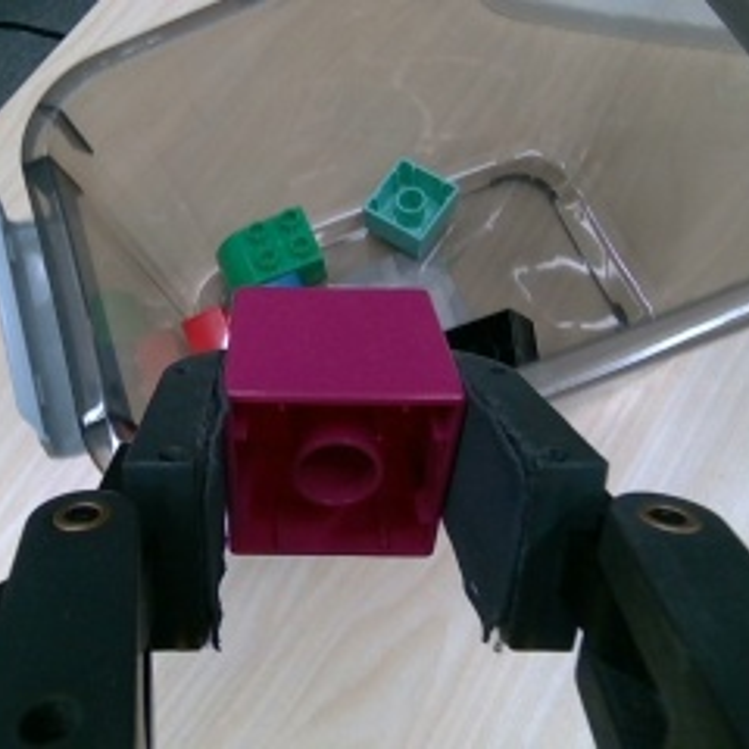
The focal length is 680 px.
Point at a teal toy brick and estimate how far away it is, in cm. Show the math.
Pixel: (413, 201)
Opposite edges: (378, 189), (446, 227)
Size in pixels = √((446 − 378)² + (227 − 189)²) = 78 px
Actual size ≈ 3.6 cm
Depth = focal length × actual size / size in pixels = 680 × 3.6 / 78 = 31.4 cm
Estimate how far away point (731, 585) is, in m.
0.06
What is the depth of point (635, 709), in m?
0.07
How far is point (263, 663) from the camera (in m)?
0.28
